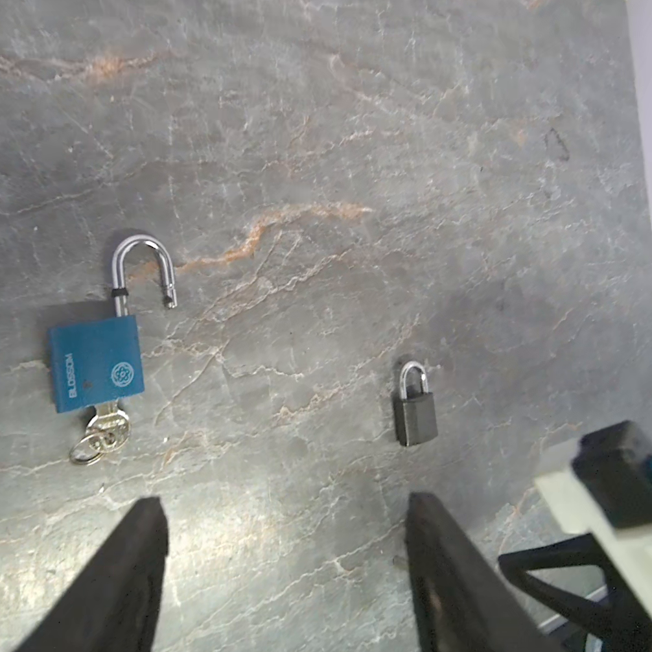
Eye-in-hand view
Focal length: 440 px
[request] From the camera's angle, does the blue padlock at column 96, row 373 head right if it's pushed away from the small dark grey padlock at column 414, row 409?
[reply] no
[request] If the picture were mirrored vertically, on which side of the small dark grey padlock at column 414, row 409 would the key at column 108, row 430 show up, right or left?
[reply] left
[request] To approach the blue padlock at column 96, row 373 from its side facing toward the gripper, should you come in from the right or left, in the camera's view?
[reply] right
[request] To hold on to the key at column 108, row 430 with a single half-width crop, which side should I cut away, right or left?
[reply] right
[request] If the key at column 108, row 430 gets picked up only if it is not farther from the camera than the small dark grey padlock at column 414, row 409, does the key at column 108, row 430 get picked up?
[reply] yes
